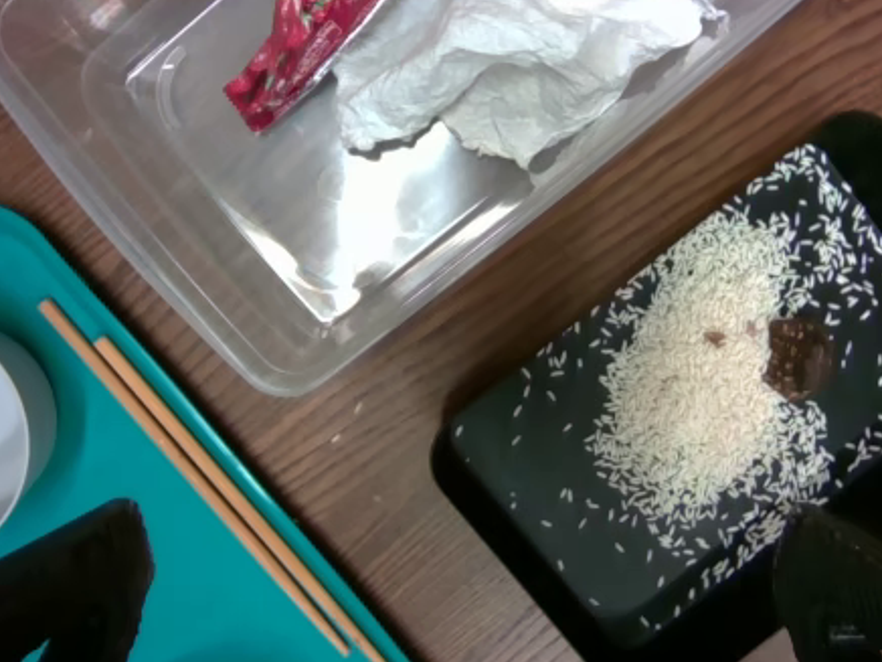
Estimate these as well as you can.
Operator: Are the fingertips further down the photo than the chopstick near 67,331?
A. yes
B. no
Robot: A.
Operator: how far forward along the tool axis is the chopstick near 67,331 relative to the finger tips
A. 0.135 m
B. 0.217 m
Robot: B.
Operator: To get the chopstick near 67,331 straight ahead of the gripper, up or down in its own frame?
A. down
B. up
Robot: A.
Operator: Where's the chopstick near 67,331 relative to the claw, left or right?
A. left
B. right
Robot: A.
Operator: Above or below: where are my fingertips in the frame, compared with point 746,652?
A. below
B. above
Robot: B.
